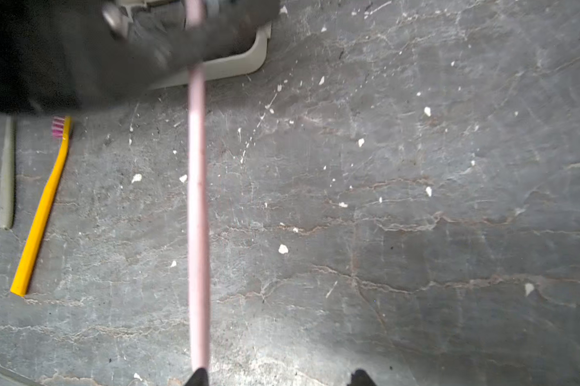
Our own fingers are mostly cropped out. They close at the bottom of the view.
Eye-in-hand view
How far should the hand move laterally to line up with the toothbrush seen at (32, 241)?
Something like 0.254 m left.
What distance along the pointing axis separates the jaws from the toothbrush seen at (32, 241)?
0.175 m along the approach axis.
